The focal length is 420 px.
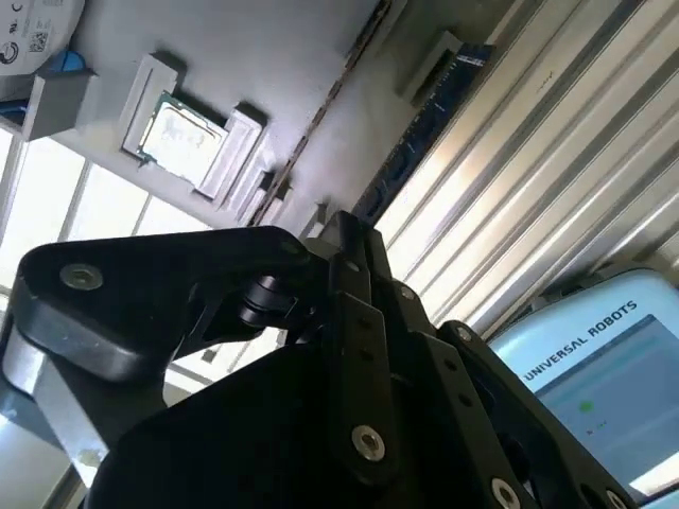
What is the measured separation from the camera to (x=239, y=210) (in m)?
0.244

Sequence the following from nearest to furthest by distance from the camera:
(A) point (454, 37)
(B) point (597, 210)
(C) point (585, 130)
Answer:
(A) point (454, 37) < (C) point (585, 130) < (B) point (597, 210)

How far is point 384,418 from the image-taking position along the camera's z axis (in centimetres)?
6.8

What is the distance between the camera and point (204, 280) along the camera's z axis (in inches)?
3.48

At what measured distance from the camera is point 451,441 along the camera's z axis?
0.070m

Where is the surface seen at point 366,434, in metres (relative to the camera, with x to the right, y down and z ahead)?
(0.004, 0.027, 0.063)

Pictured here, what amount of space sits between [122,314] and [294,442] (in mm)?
36

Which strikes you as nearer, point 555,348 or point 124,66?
point 124,66

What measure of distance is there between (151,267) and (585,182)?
245mm

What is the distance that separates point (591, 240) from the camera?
0.853ft

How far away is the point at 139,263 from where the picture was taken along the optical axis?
0.270 ft

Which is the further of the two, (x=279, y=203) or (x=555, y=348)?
(x=555, y=348)

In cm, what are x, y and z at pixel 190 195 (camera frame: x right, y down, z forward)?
(-8.5, -3.3, 24.0)

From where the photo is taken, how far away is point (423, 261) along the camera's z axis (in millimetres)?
269

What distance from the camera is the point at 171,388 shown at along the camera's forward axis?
326 mm

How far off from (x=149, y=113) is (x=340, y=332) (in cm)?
18.4

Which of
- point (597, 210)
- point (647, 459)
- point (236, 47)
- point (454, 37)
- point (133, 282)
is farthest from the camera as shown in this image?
point (647, 459)

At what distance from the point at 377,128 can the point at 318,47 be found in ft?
0.163

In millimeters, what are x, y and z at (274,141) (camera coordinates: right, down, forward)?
(-35, -61, 227)

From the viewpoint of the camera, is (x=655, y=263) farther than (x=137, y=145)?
Yes

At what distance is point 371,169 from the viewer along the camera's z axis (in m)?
0.233

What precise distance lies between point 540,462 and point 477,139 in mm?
186

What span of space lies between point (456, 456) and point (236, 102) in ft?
0.663
